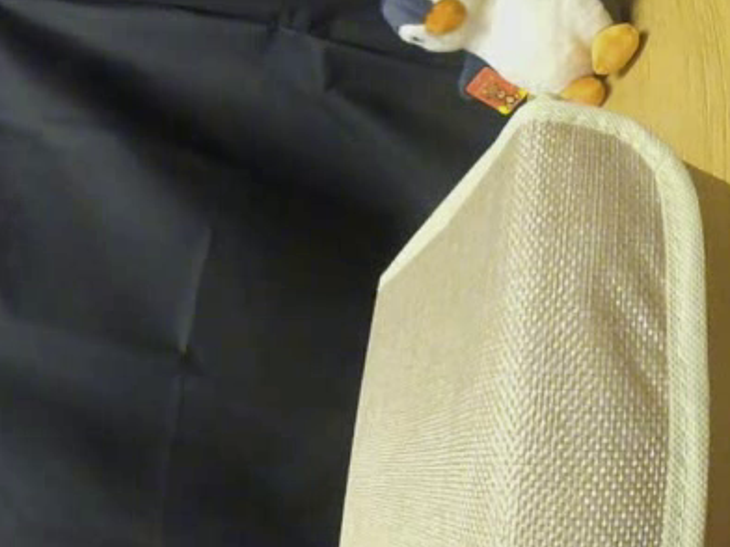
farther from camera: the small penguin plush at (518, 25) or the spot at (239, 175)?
the spot at (239, 175)
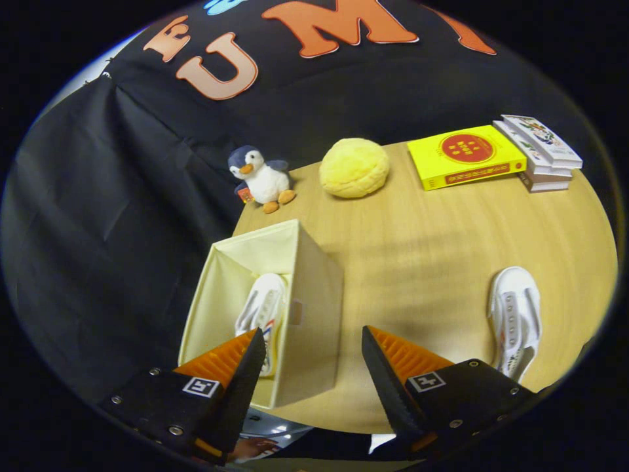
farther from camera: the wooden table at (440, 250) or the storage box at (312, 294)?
the wooden table
